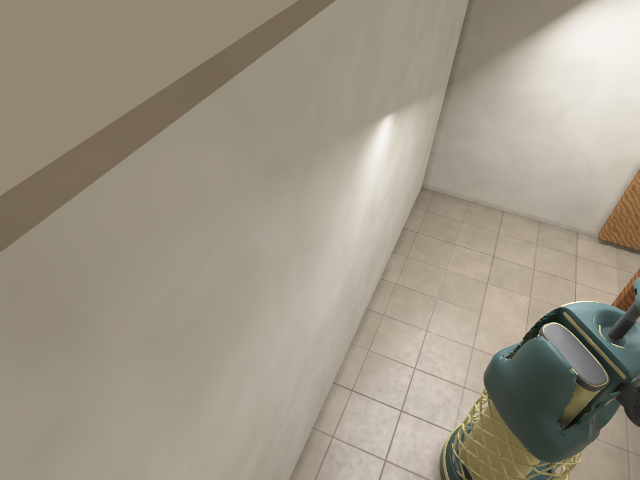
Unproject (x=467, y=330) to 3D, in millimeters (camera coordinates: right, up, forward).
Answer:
(1035, -635, 3287)

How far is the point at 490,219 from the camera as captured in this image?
416.8 centimetres

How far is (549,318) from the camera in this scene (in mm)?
1744

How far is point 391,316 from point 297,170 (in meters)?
2.38

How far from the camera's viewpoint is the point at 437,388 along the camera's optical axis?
295.3cm

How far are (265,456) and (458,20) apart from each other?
9.464 feet

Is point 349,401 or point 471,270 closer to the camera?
point 349,401

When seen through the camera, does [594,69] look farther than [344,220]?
Yes

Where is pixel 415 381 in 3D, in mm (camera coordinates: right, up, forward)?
(608, -901, 2981)

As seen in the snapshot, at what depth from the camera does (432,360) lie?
3098 mm

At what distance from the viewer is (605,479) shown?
102.60 inches

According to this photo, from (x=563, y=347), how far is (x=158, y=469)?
4.460 feet

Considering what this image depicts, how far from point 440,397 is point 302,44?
8.287ft

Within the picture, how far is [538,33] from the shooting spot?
3.26 meters

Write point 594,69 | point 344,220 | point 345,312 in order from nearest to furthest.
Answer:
1. point 344,220
2. point 345,312
3. point 594,69

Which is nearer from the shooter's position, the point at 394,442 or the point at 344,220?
the point at 344,220

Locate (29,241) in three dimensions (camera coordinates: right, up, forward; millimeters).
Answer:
(-294, -2, 475)

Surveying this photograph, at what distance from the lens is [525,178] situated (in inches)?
156.71

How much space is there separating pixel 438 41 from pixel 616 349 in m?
1.82

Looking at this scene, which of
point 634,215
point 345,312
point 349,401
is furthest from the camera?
point 634,215

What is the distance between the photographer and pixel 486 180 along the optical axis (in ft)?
13.58

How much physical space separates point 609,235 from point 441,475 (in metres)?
2.61

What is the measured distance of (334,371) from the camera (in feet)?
9.36
